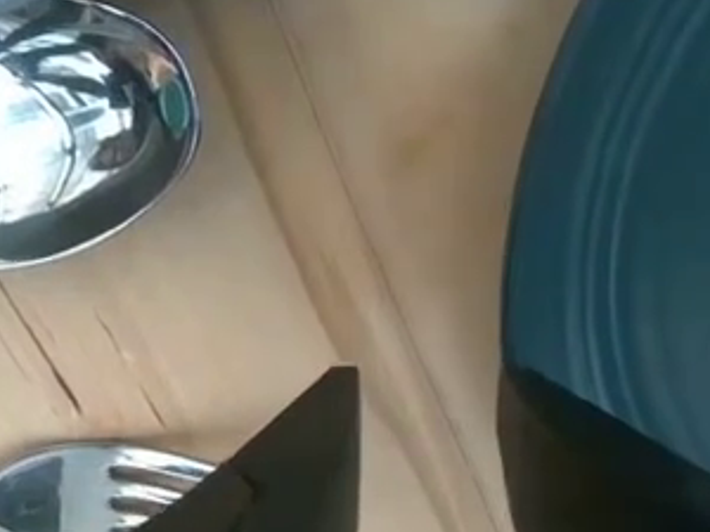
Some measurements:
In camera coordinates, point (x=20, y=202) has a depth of 110 millimetres.
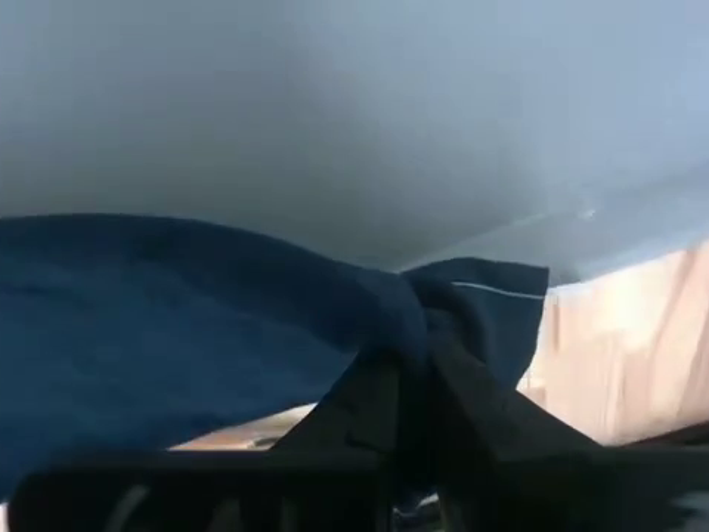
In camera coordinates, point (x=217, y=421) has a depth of 201 millimetres.
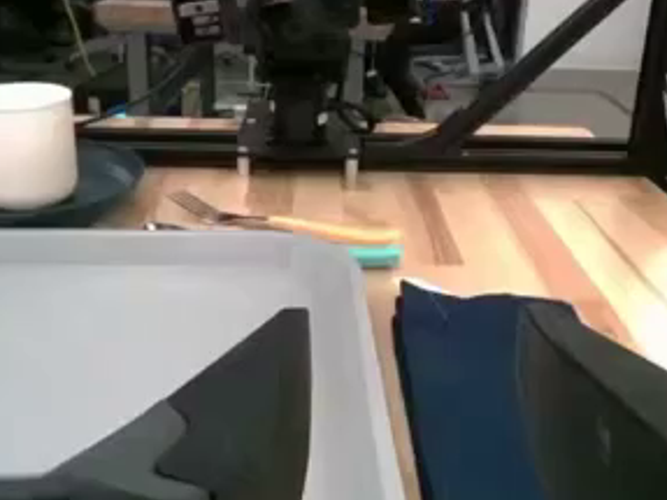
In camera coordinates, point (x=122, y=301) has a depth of 505 millimetres.
